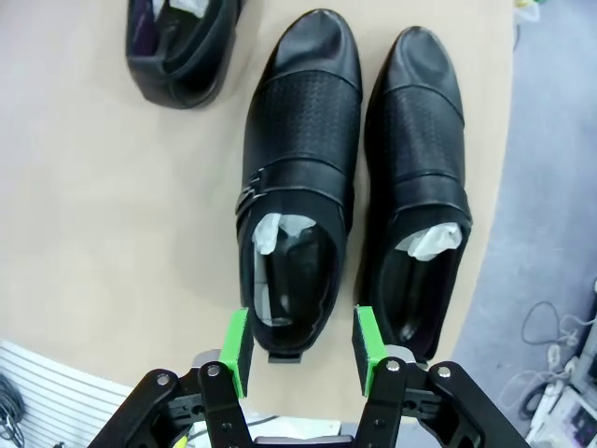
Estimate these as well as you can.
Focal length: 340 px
> Measure the buckled shoe at (298, 186) to the outer shoe at (416, 176), straight line. Round it.
0.08 m
> Measure the spot at pixel (156, 130) to the spot at pixel (452, 370), straight line. Round it.
0.29 m
> Measure the spot at pixel (555, 299) to the spot at pixel (555, 199), straight line. Round it.
0.50 m
> Measure the spot at pixel (589, 249) to the spot at pixel (578, 356), straight line. Round it.
0.66 m
